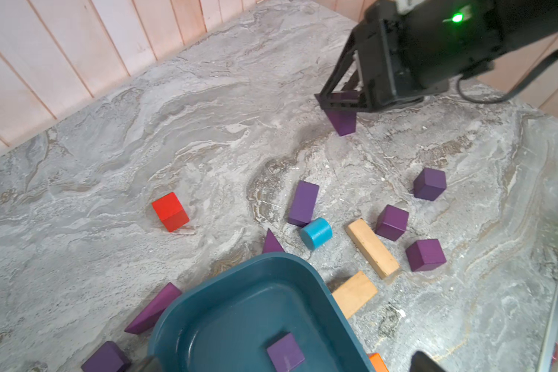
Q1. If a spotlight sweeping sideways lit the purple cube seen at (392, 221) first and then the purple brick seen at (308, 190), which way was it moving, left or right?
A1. Left.

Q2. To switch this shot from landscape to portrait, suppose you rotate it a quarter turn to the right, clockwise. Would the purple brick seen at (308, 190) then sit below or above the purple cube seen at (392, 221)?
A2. Above.

